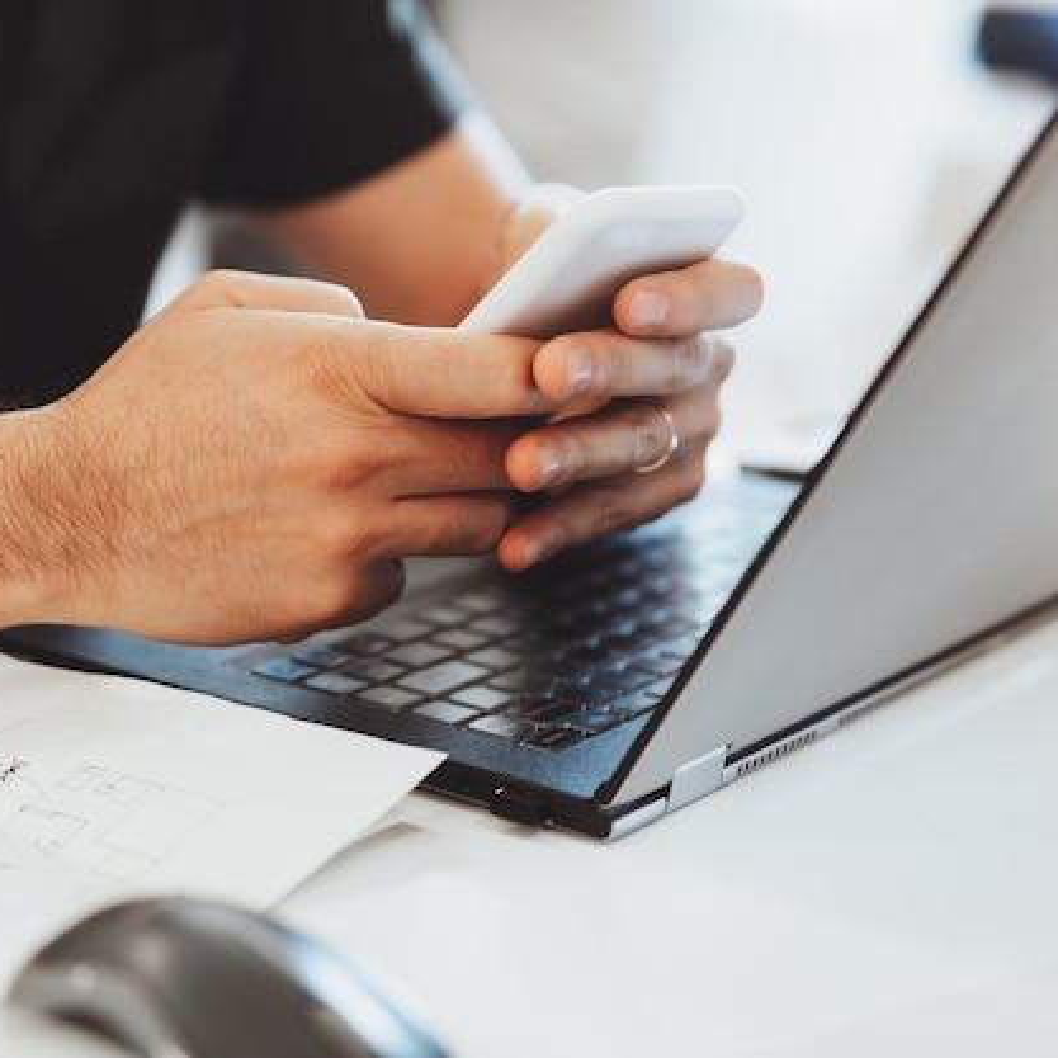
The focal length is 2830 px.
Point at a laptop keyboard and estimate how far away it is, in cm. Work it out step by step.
Position in the image: (544, 638)
Endpoints: (249, 668), (777, 516)
Apparent size = sqrt((777 - 249)**2 + (668 - 516)**2) = 549 px
True size ~ 19.1 cm
Distance from the camera = focal length * true size / apparent size = 2830 * 19.1 / 549 = 98.5 cm
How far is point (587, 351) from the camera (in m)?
0.925
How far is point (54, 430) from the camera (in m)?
0.963
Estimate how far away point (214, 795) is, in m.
0.837
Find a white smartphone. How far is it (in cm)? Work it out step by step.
Position in the image: (605, 257)
Endpoints: (460, 328), (734, 189)
Apparent size = sqrt((734 - 460)**2 + (328 - 189)**2) = 307 px
True size ~ 9.9 cm
Distance from the camera = focal length * true size / apparent size = 2830 * 9.9 / 307 = 91.3 cm
